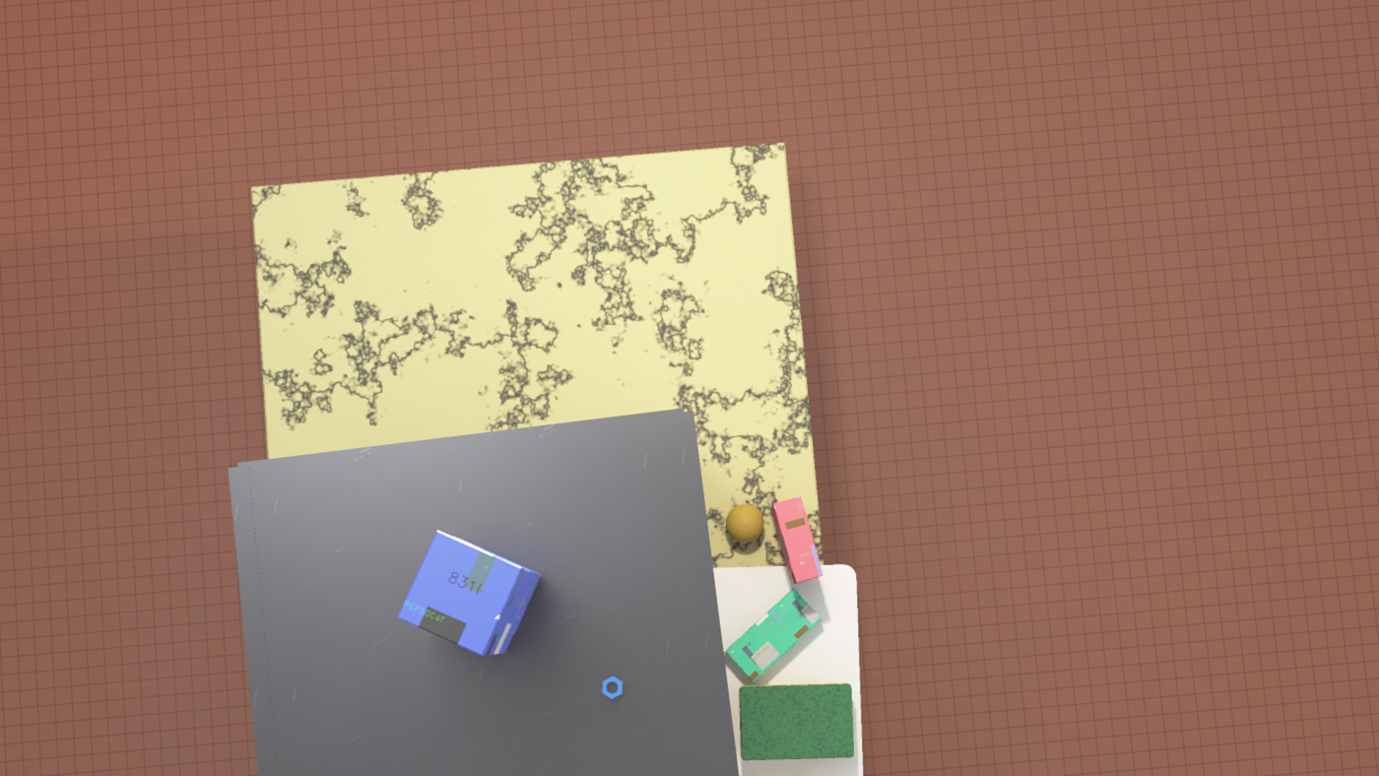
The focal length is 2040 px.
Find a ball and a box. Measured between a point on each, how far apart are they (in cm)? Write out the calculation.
Ball: pixel (745, 523), depth ≈ 209.1 cm
Box: pixel (773, 634), depth ≈ 209.6 cm
Difference in the image plane ≈ 11.8 cm
Depth difference = 209.6 - 209.1 = 0.5 cm
Distance = sqrt(difference in the image plane^2 + depth difference^2) = sqrt(11.8^2 + 0.5^2) = 11.8 cm
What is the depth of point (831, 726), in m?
2.070
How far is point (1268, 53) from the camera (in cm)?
305.6
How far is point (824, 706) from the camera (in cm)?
207.3
